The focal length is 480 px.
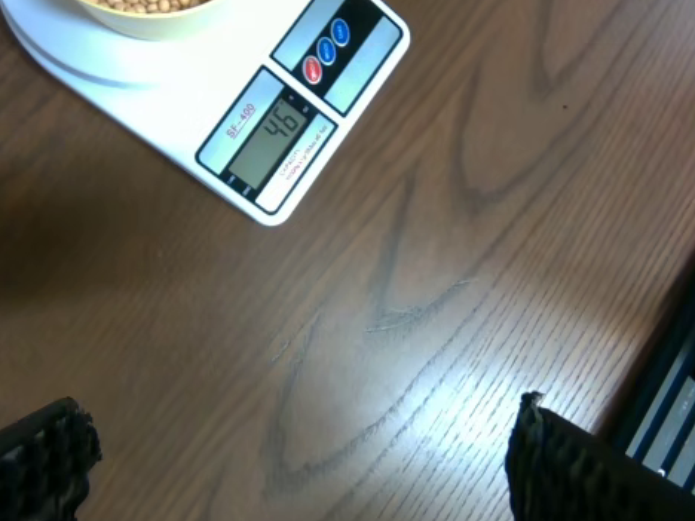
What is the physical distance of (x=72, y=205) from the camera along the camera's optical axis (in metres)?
0.26

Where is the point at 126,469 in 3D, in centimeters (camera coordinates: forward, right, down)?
(26.3, -12.6, 11.9)

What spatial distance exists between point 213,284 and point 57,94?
0.14 metres

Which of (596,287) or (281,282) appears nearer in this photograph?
(281,282)

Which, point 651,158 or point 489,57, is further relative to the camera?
point 651,158

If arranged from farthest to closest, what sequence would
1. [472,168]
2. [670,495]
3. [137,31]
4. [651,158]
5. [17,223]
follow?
[651,158]
[472,168]
[17,223]
[137,31]
[670,495]

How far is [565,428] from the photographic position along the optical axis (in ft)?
0.30

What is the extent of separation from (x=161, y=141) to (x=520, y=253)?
0.23 metres

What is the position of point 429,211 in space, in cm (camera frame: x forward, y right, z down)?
(31.1, 5.1, -3.1)

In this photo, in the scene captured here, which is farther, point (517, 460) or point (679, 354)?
point (679, 354)

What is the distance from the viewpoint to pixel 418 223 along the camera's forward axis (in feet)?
1.01

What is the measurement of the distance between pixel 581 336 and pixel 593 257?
0.05 m

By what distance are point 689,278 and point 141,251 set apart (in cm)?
36.3

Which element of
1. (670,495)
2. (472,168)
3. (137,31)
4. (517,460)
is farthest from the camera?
(472,168)

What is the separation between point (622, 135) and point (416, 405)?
0.23 m

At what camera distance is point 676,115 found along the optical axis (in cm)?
35.5

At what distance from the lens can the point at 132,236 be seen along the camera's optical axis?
271mm

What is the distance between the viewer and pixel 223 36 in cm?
26.1

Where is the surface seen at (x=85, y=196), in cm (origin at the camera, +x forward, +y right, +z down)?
(26.6, -15.2, -3.7)

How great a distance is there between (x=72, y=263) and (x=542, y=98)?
0.32 m

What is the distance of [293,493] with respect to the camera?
0.28 metres

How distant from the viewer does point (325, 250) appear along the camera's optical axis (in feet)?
0.97

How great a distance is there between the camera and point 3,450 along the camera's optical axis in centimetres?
7.0
